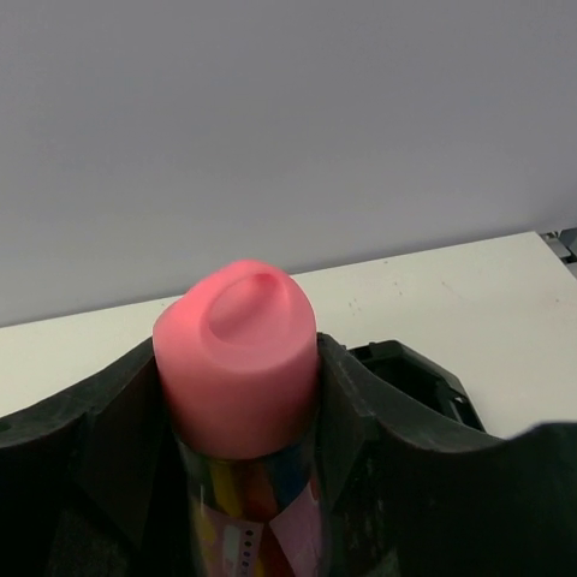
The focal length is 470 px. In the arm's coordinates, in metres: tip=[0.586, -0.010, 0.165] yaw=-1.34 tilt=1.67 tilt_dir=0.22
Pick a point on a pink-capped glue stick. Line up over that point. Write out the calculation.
Pink-capped glue stick: at (233, 343)
Spot straight below the gripper: (286, 517)
Error right in the picture ~ 0.004 m
Error up in the picture ~ -0.023 m, ignoring height (the point only appears above the landing spot because of the viewpoint)
Picture right, in the arm's axes = (cos(yaw), sin(yaw)) = (cos(-1.34), sin(-1.34)) = (0.229, -0.973)
Picture up, in the arm's axes = (-sin(yaw), cos(yaw)) = (0.973, 0.229)
Move = error right * picture right + error up * picture up = 0.004 * (0.229, -0.973) + (-0.023) * (0.973, 0.229) = (-0.021, -0.009) m
Goal = tip + move = (0.586, -0.010) + (-0.021, -0.009) = (0.565, -0.019) m
Distance to move = sqrt((-0.021)**2 + (-0.009)**2) = 0.023 m
Lined up before the move (within 0.02 m)? 0.023 >= 0.02, so no
